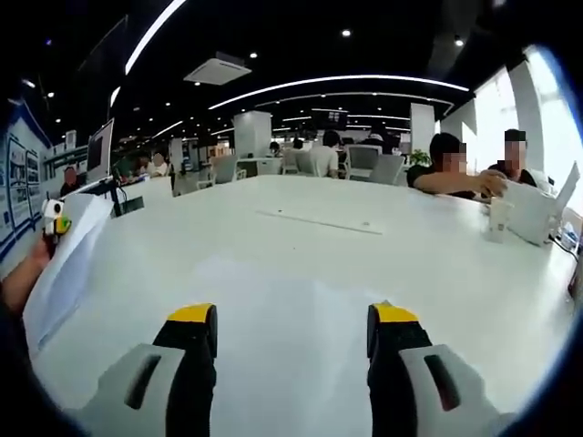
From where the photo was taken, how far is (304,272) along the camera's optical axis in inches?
8.96

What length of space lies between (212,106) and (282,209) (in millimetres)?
5422

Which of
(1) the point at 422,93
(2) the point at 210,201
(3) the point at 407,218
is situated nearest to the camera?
(3) the point at 407,218

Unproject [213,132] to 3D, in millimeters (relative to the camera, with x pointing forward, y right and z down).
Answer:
(4878, -2296, -2598)

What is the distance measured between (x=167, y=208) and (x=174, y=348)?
607 mm

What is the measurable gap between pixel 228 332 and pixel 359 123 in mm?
6608

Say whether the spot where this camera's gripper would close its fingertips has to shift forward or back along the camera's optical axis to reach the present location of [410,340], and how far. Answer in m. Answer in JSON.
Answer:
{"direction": "back", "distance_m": 0.068}

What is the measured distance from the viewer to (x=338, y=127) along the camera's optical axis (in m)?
2.692

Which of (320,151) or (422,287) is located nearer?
(422,287)

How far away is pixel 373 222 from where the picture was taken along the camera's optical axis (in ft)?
1.228

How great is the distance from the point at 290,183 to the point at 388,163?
59.8 centimetres

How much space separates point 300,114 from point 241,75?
289.6 cm

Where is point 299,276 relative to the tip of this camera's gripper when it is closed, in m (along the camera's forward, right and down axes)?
(0.094, -0.003, 0.011)

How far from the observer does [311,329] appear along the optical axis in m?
0.147

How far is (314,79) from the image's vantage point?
3.328 meters

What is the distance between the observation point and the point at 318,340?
134 mm

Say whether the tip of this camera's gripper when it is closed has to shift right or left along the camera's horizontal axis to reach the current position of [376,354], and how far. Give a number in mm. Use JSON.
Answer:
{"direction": "right", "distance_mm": 25}

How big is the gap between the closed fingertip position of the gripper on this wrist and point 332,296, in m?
0.069

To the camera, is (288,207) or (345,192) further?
(345,192)

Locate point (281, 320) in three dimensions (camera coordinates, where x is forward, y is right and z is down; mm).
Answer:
(157, -9, 90)

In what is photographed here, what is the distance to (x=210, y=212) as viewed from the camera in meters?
0.467

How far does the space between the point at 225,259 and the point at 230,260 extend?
1.1 centimetres

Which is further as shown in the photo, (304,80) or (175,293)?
(304,80)

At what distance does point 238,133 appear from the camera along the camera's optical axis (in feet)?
17.818

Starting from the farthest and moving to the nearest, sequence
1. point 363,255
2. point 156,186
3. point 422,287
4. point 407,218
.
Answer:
point 156,186
point 407,218
point 363,255
point 422,287

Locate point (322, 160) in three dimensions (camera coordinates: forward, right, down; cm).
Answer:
(231.3, 39.0, -75.8)

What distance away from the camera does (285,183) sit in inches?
33.08
